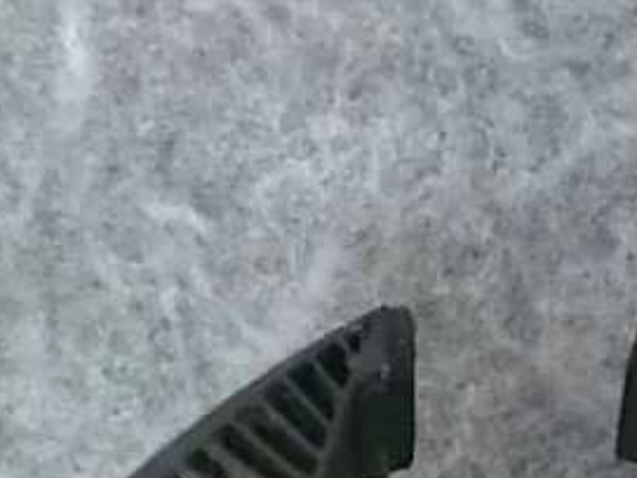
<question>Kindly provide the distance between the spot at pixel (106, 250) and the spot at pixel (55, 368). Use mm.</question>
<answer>16 millimetres</answer>
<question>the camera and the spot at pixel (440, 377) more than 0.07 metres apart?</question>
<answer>yes</answer>
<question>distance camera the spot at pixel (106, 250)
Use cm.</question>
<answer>14.1 centimetres</answer>
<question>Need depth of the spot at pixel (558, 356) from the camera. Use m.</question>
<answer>0.133 metres</answer>
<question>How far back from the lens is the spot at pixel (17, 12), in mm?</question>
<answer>144 millimetres</answer>
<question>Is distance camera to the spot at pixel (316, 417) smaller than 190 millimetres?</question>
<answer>yes</answer>
